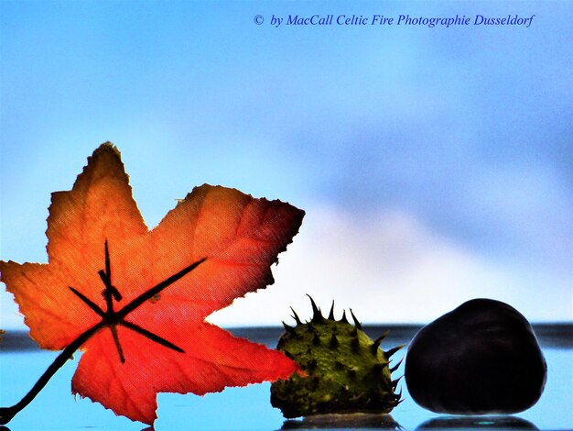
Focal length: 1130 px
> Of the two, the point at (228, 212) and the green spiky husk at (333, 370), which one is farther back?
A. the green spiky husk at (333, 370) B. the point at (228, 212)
A.
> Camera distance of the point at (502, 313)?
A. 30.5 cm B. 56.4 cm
A.
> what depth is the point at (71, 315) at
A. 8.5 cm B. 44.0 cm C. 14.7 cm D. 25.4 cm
D.
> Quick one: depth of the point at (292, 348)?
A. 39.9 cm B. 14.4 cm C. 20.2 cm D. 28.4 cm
D.
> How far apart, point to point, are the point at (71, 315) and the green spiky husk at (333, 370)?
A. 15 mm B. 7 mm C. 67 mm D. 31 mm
C.
